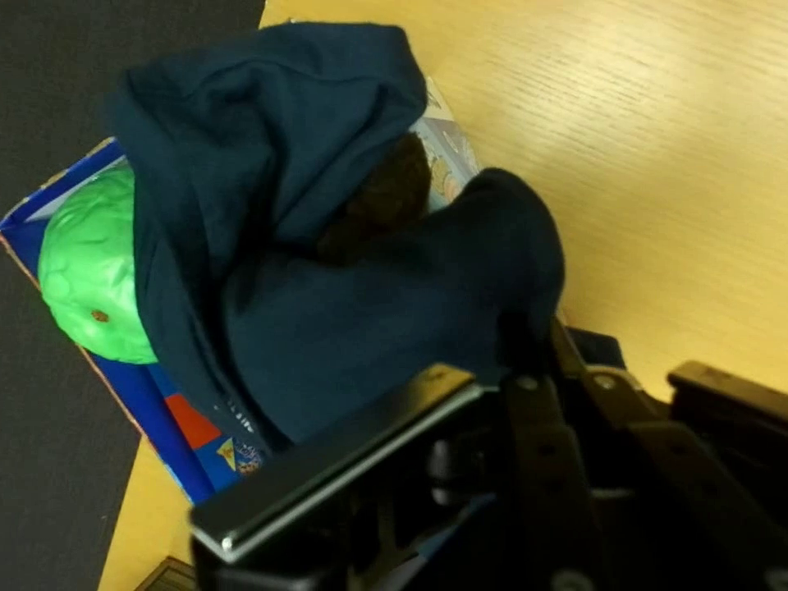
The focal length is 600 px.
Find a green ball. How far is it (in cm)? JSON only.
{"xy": [87, 269], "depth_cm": 21.9}
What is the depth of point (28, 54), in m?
1.280
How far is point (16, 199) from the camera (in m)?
1.381
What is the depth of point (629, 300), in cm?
42.7
